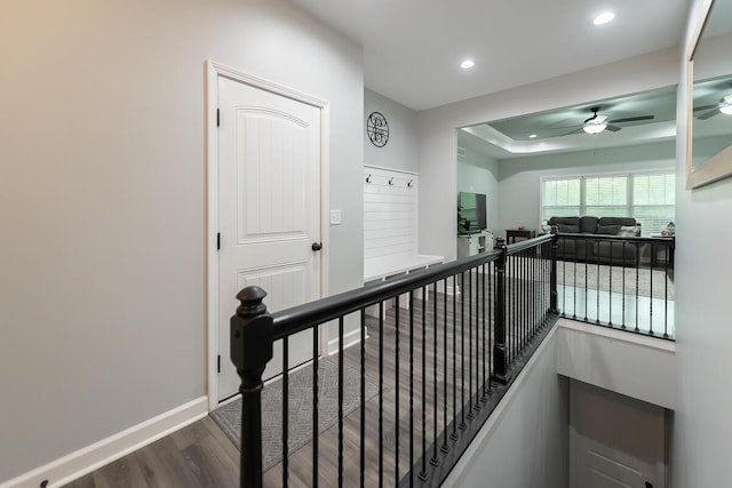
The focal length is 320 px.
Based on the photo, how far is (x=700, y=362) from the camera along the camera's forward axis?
175cm

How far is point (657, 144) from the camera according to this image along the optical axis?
23.5 ft

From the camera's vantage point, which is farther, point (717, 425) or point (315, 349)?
point (717, 425)

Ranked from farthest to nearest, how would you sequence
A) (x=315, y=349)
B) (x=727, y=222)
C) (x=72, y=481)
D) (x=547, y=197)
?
(x=547, y=197), (x=72, y=481), (x=727, y=222), (x=315, y=349)

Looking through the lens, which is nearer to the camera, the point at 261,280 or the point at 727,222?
the point at 727,222

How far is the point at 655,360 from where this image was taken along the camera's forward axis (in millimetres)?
2932

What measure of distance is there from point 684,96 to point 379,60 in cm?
264

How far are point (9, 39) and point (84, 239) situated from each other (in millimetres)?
877

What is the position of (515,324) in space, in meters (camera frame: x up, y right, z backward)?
(-0.64, 1.19, -2.53)

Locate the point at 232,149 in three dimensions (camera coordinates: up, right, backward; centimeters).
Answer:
(62, -87, -207)

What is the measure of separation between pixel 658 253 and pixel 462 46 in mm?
6043

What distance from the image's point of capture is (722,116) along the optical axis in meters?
1.28

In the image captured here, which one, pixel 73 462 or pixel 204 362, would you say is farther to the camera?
pixel 204 362

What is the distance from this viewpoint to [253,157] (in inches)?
85.8

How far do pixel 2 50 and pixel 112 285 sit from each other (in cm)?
108

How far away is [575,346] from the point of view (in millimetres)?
3344

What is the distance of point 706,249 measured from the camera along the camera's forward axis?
1.67 meters

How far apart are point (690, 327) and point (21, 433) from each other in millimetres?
3684

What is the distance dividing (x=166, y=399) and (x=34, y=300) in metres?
0.82

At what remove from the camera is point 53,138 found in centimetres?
144

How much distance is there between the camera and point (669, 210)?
707 cm

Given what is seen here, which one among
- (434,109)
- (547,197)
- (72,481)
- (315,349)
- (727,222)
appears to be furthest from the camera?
(547,197)

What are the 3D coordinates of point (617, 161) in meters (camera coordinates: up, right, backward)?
(2.01, 6.11, -7.72)
